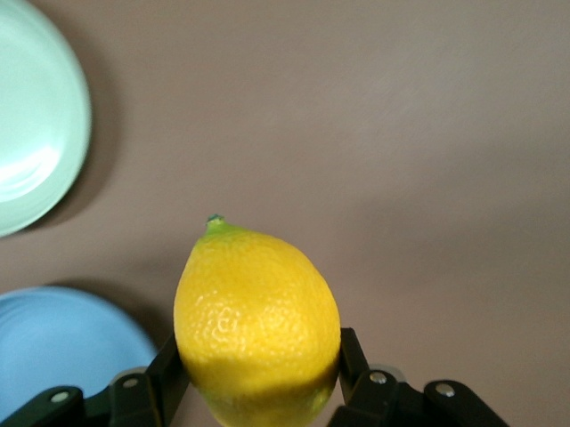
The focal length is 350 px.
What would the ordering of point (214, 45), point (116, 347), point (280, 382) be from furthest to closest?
point (116, 347) > point (214, 45) > point (280, 382)

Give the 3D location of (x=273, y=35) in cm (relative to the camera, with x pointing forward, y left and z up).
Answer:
(29.6, 1.1, 15.5)

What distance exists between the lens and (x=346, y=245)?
318 millimetres

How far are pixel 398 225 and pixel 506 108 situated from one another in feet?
0.467

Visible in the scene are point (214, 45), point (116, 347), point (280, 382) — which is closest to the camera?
point (280, 382)

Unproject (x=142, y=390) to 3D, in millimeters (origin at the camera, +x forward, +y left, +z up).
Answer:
(106, 45, -55)

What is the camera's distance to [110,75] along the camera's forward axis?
297mm

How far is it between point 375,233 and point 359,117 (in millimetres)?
105

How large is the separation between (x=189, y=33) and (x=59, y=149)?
0.498 ft

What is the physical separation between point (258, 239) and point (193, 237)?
188mm

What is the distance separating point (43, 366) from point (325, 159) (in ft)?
1.074

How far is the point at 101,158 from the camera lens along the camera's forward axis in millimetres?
305

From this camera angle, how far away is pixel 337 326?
0.461ft

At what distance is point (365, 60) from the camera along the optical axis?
30.0cm

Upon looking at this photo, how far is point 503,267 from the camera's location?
0.323 m

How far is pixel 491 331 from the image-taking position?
330 mm

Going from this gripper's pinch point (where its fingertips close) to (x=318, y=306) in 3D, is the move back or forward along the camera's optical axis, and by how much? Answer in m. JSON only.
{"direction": "back", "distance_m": 0.031}

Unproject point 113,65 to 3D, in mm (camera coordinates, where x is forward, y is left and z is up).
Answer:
(296, 150, 130)

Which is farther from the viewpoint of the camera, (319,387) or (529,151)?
(529,151)

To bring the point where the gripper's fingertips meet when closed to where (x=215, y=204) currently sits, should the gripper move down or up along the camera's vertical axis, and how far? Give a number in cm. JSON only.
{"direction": "up", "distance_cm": 6.9}

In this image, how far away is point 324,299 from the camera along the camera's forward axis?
0.139 m

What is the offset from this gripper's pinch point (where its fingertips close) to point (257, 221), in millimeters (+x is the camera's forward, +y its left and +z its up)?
(150, 16, 53)

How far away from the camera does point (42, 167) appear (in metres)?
0.301

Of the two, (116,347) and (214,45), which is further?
(116,347)

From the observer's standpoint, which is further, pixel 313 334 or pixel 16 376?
pixel 16 376

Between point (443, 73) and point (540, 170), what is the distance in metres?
0.127

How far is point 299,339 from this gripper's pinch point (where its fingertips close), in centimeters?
4.7
